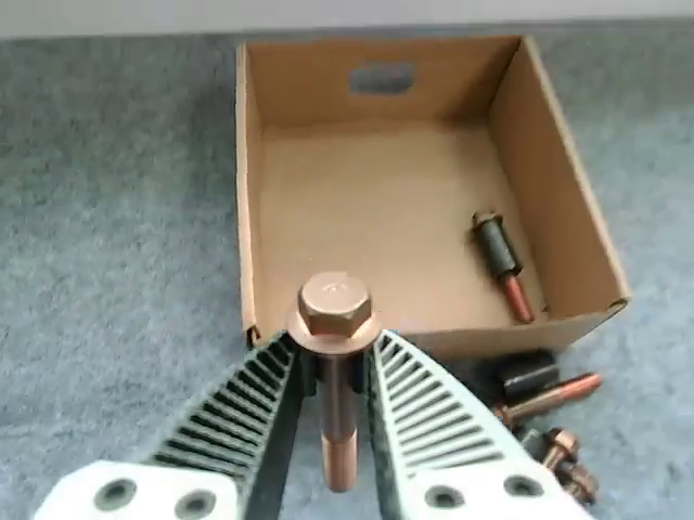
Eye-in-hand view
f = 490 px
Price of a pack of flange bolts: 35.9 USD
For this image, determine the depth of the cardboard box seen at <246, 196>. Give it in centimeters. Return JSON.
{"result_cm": 24.9}

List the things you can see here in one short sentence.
There is a gripper, an open cardboard box, several copper-coloured bolts and a grey surface.

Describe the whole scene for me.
A gripper with ribbed fingers holds a copper-coloured bolt in front of an open cardboard box on a mottled grey surface. One bolt with a dark sleeve lies inside the box, and more bolts and a dark cylindrical piece lie outside it at the lower right.

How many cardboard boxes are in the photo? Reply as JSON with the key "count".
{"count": 1}

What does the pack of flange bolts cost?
The pack of flange bolts costs 35.9 USD.

